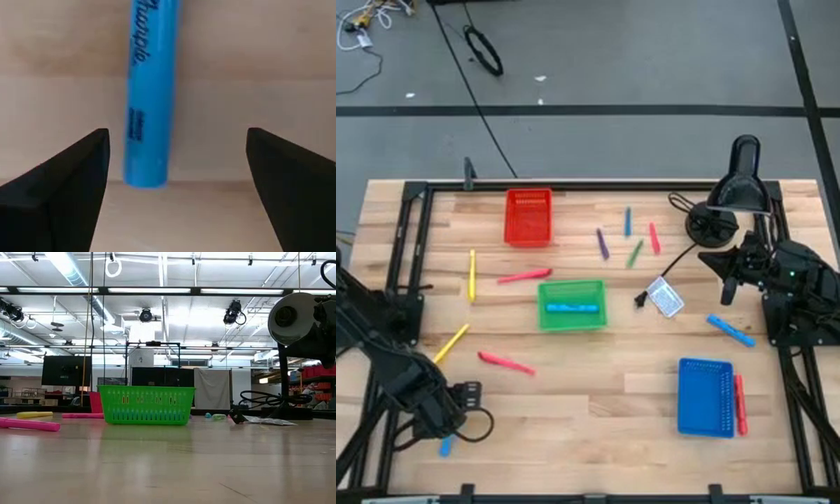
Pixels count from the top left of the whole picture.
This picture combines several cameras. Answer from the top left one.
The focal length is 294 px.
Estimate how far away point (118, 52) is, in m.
0.125
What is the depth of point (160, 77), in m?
0.108
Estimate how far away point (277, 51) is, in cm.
12.5
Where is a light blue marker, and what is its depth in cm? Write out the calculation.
Location: (152, 63)
Edge pixels: (128, 55), (175, 58)
Apparent size = sqrt((175 - 128)**2 + (58 - 55)**2) = 47 px
Actual size ~ 1.7 cm
Depth = focal length * actual size / apparent size = 294 * 1.7 / 47 = 10.6 cm
